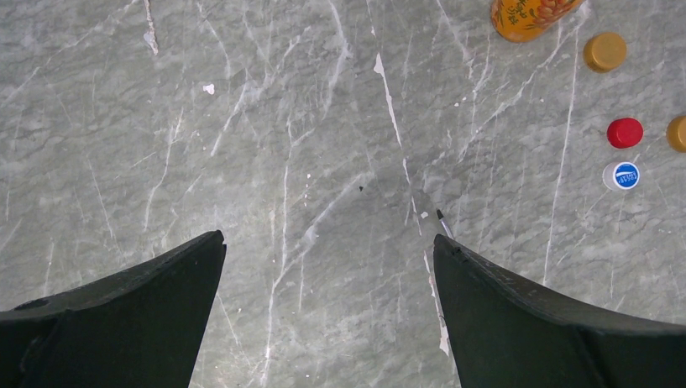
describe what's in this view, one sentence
Two black gripper fingers over a grey marble-patterned surface with white veins, with a few small round cap-like objects in orange-brown, red and white-and-blue at the right and part of an orange container at the top edge.
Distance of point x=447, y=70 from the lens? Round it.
I'd say 39 cm.
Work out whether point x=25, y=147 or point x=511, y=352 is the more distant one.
Point x=25, y=147, it's more distant.
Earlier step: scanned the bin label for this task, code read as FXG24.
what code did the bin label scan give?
FXG24
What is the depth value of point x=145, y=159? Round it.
Close to 37 cm.
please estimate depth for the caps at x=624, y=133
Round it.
It's about 38 cm away.
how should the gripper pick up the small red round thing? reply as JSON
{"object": "small red round item", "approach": "from above", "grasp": "pinch opposite sides of the rim", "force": "light", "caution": "avoid bumping the nearby round items"}
